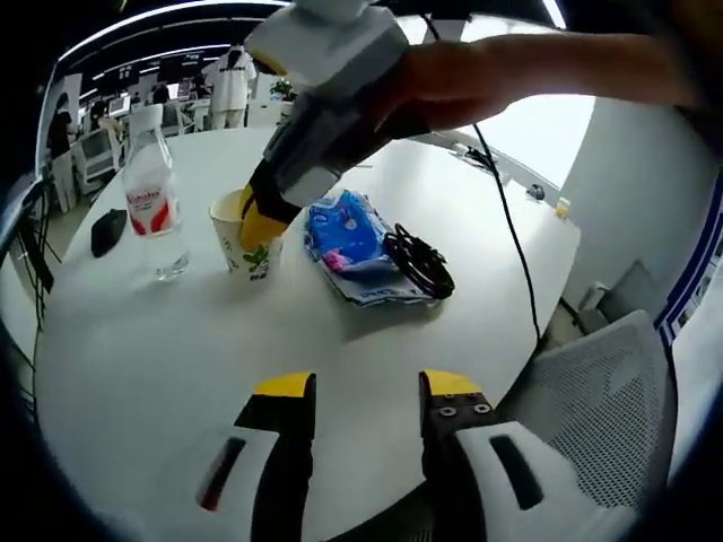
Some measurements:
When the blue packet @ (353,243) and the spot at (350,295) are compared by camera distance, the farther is the blue packet @ (353,243).
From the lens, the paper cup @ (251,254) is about 18.3cm away.
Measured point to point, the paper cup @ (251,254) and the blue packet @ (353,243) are 12.6cm apart.
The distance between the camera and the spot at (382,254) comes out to 25.5cm.
